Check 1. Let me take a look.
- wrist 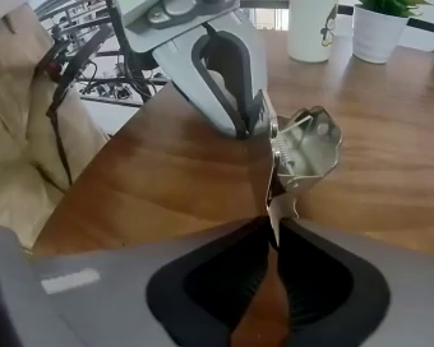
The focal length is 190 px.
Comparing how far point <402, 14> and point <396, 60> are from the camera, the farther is point <396, 60>.
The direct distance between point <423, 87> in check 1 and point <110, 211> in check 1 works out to 45.3 cm.
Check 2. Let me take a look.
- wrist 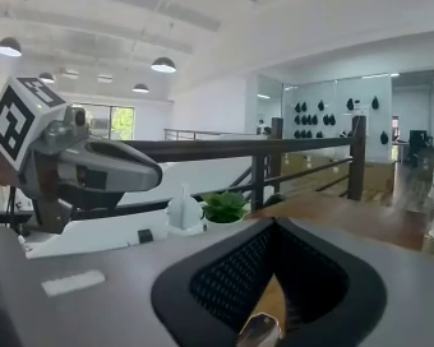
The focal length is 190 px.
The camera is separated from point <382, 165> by 254.5 cm.
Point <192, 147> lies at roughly 76.6 cm from the camera.
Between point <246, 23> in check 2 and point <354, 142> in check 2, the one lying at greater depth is point <246, 23> in check 2.
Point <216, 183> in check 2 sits 261.1 cm from the camera.
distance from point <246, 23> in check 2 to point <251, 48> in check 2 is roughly 66.4 cm
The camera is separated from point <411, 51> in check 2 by 181.7 cm.
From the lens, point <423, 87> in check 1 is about 17.2 cm away.
